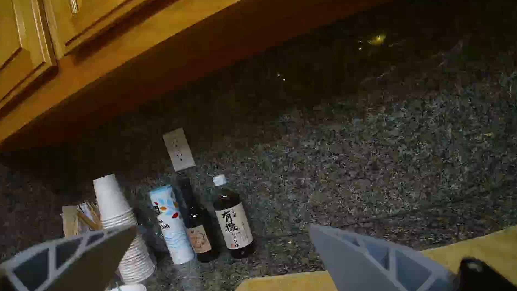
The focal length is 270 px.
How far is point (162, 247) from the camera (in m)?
0.82
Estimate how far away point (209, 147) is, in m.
0.70
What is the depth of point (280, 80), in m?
0.61
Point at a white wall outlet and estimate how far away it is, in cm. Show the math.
Location: (174, 139)
Edges: (171, 131), (185, 168)
Apparent size = sqrt((185 - 171)**2 + (168 - 131)**2) = 40 px
True size ~ 11.1 cm
Depth = focal length * true size / apparent size = 270 * 11.1 / 40 = 74.9 cm
